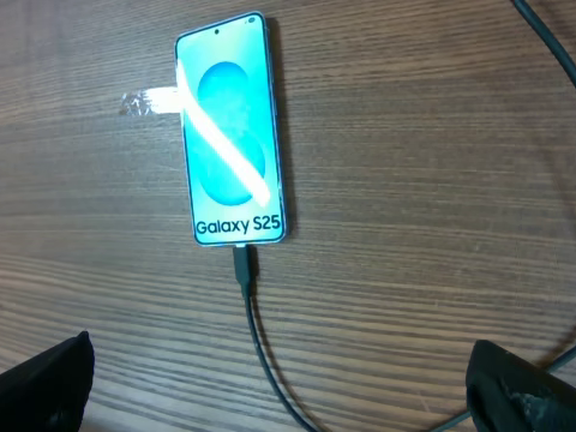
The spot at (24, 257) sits 13.4 inches from the camera.
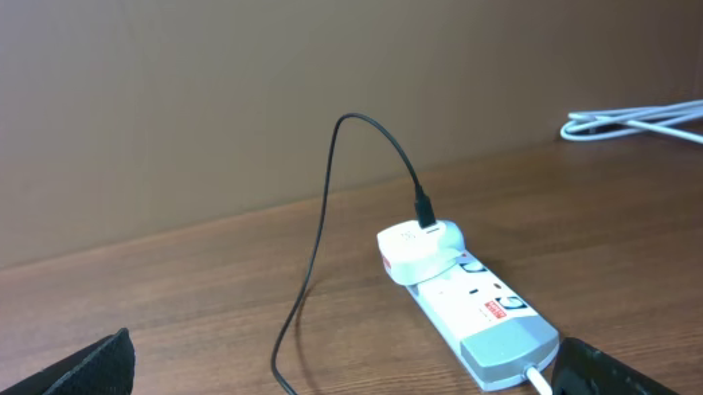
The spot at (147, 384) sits 14.5 inches from the camera.
